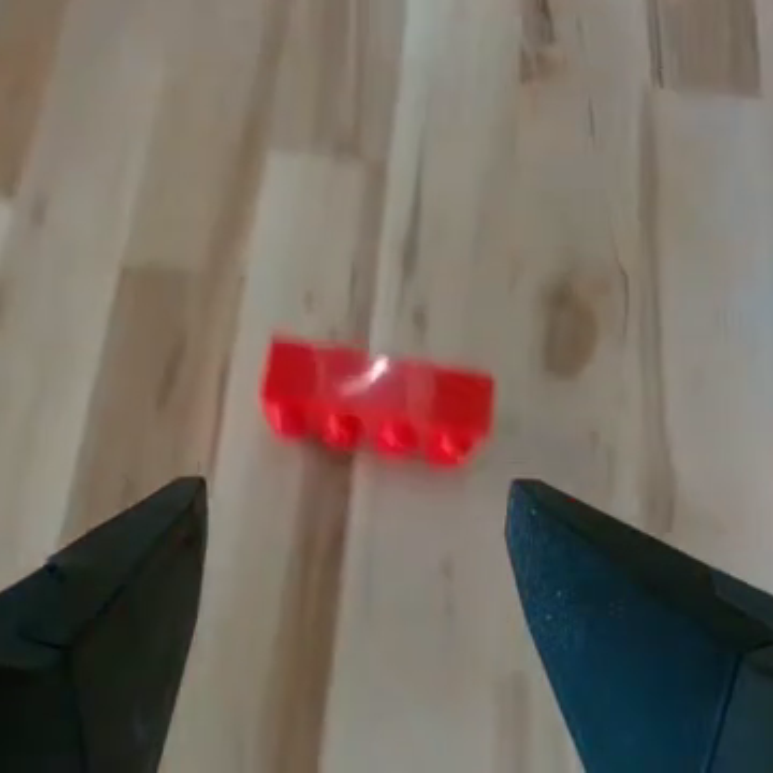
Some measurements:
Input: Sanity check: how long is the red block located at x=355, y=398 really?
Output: around 6.3 cm
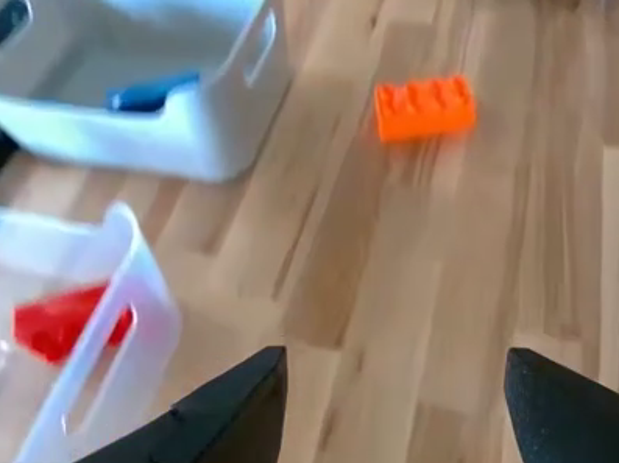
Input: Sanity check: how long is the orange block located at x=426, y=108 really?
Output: around 6.4 cm
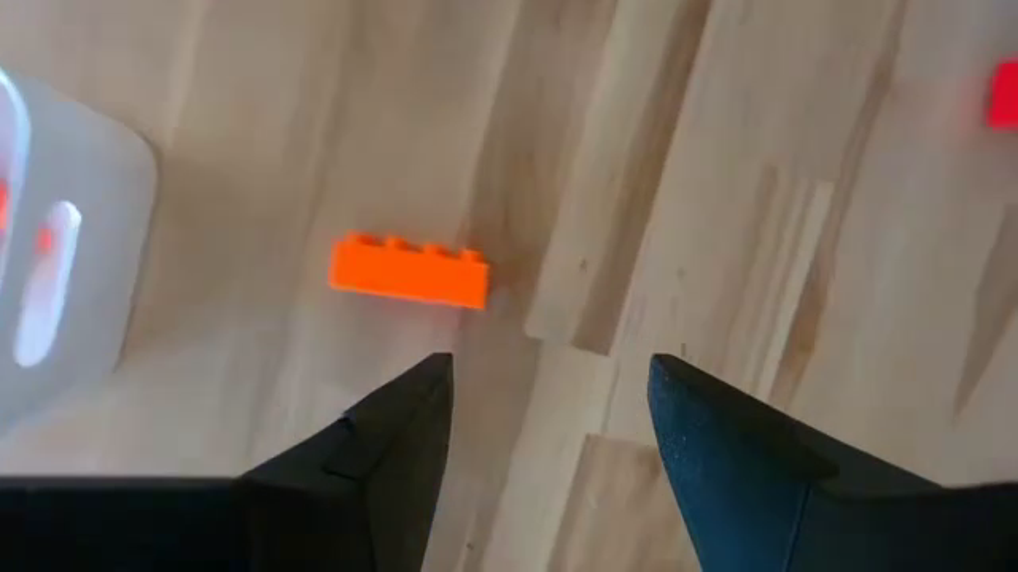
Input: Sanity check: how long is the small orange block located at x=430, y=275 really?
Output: around 6.4 cm
